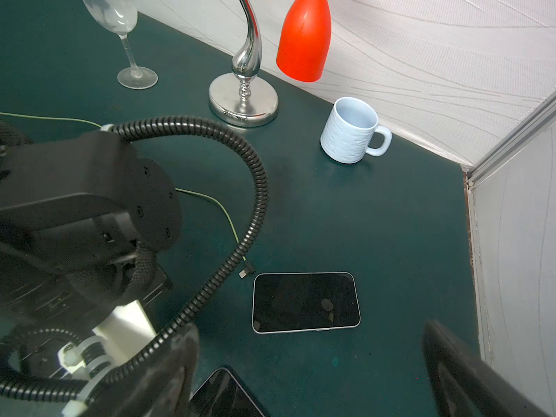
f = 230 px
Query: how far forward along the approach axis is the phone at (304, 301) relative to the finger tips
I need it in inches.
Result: 7.0 in.
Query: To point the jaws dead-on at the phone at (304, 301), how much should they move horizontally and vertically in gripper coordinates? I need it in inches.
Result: Left: 0.2 in; down: 7.0 in.
